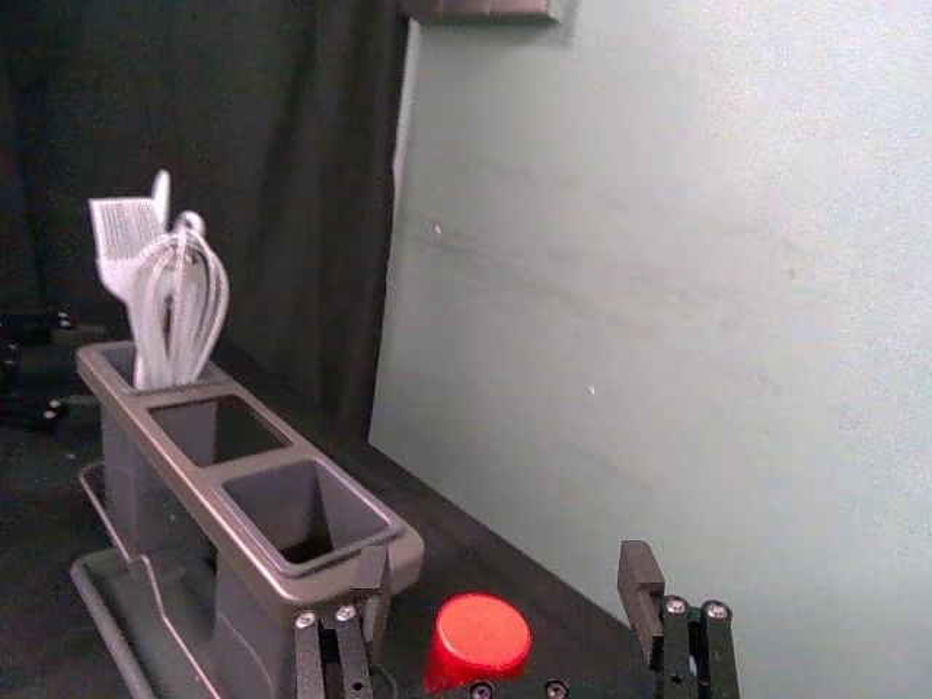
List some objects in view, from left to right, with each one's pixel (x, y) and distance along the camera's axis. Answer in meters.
1. gray utensil holder: [203, 469]; 0.236 m
2. red plastic cup: [476, 635]; 0.166 m

